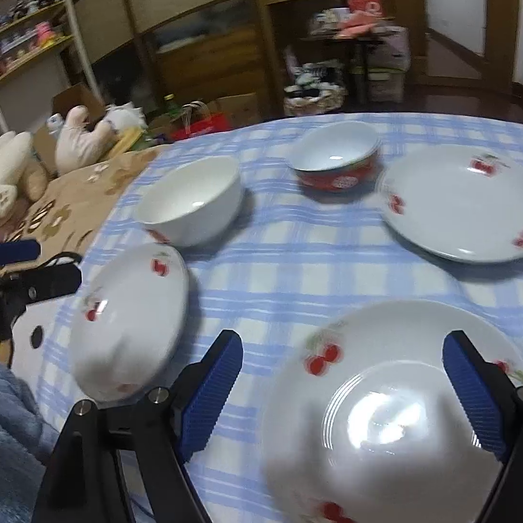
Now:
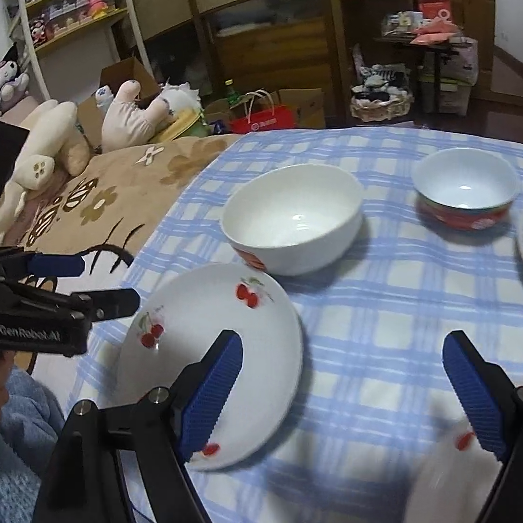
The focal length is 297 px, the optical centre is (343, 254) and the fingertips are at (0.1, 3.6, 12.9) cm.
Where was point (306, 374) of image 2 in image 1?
[195, 321]
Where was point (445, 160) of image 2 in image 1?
[321, 135]
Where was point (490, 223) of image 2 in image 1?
[354, 181]
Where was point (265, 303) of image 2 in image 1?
[171, 270]
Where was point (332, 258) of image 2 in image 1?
[219, 228]
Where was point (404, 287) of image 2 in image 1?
[274, 243]
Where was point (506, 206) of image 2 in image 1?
[367, 163]
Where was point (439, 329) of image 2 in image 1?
[299, 272]
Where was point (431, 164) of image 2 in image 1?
[306, 141]
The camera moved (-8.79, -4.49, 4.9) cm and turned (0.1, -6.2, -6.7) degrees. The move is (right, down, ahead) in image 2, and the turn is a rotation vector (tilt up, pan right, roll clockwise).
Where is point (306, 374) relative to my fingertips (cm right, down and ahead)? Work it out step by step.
Same point in image 1: (195, 321)
Lens distortion: too large to triangulate
Estimated depth ≈ 21.7 cm
Right of the camera ≈ -2.9 cm
Down from the camera ≈ 9.4 cm
Offset = (right, down, depth) - fingertips = (-2.9, 9.4, 21.7) - (0.1, 3.6, 12.9) = (-3.0, 5.8, 8.8) cm
Would closing now pinch that exact spot? no
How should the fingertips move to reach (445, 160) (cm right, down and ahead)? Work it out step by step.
Same point in image 1: (321, 135)
Lens distortion: too large to triangulate
Estimated depth ≈ 31.2 cm
Right of the camera ≈ 11.6 cm
Down from the camera ≈ -10.6 cm
Offset = (right, down, depth) - fingertips = (11.6, -10.6, 31.2) - (0.1, 3.6, 12.9) = (11.5, -14.2, 18.3) cm
Would closing now pinch that exact spot? no
